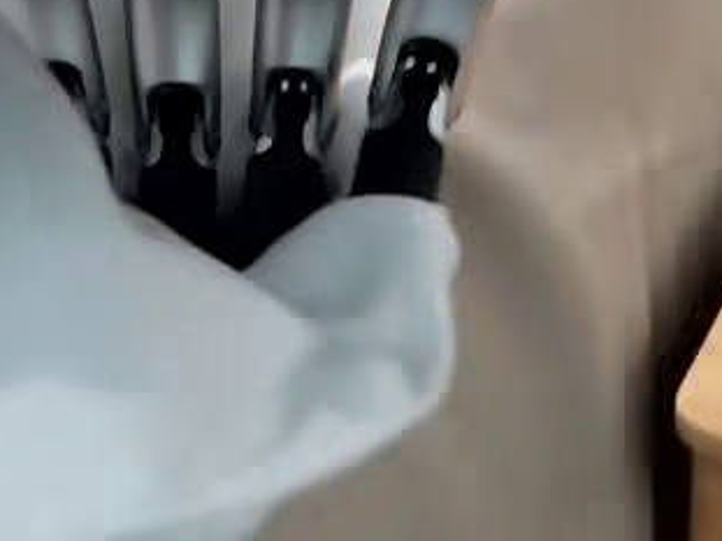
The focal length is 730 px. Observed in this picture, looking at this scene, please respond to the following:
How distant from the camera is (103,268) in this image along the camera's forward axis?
3.25 inches

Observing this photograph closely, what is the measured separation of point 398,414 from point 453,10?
0.061m

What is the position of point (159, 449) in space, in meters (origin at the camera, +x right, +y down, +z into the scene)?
(-0.024, 0.022, 0.086)

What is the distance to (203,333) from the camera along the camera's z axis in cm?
9.0

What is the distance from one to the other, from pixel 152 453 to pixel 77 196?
0.032 m

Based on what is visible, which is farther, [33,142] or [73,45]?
[73,45]

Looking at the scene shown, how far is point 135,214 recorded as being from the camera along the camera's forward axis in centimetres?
9.1

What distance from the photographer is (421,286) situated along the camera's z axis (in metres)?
0.108

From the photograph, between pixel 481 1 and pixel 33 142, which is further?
pixel 481 1

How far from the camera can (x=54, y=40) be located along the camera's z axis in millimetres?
112

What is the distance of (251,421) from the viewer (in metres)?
0.093

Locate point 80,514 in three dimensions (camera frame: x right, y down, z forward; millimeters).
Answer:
(-33, 29, 83)

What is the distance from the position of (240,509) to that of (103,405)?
2.2 centimetres

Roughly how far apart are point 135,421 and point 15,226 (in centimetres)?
2.7

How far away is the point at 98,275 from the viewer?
82 mm

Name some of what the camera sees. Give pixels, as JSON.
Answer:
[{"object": "cloth", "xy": [91, 395]}]

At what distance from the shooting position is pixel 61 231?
0.080m
